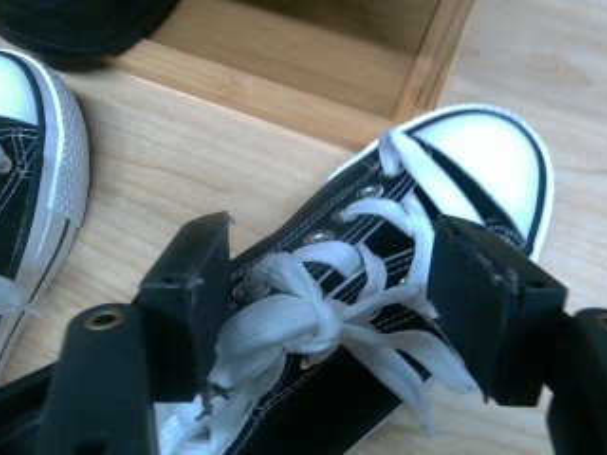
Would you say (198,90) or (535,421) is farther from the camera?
(198,90)

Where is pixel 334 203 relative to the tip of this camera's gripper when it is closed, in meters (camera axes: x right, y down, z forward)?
(0.006, -0.015, 0.033)

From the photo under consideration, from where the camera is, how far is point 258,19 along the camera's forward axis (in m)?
0.26

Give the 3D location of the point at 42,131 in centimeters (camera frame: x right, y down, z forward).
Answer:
(-11.5, -4.2, 17.6)

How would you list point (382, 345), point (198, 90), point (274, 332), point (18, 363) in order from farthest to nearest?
point (198, 90) > point (18, 363) > point (382, 345) > point (274, 332)

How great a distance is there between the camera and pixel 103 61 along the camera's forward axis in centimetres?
24.2

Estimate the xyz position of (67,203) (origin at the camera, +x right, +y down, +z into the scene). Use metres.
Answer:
(-0.107, -0.011, 0.182)

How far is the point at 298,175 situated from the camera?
21.6 cm

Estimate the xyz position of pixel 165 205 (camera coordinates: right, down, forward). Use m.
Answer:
(-0.069, -0.011, 0.204)

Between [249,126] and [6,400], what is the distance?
0.19m

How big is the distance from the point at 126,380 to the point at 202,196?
6.34 inches

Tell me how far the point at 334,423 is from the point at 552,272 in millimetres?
132

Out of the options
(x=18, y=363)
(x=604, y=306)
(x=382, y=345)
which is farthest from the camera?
(x=604, y=306)

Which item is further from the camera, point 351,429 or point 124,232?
point 124,232

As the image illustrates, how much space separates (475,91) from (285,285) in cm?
20.6

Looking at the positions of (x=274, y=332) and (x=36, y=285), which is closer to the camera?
(x=274, y=332)

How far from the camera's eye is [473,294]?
0.08 m

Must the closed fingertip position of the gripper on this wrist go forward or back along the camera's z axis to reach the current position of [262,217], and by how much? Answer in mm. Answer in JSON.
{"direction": "forward", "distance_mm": 92}

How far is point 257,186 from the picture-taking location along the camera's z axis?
0.695 feet

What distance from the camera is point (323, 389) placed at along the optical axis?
13.1cm

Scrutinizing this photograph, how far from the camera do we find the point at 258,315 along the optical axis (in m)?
0.09

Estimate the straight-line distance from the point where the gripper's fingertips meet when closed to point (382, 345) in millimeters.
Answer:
34

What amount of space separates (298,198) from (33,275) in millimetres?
123

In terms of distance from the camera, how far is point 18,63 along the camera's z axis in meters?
0.19

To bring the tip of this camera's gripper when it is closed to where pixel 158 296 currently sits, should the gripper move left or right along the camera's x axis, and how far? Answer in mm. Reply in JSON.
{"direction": "left", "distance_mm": 30}

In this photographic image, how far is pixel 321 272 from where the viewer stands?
132mm

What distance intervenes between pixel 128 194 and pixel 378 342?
15.0 centimetres
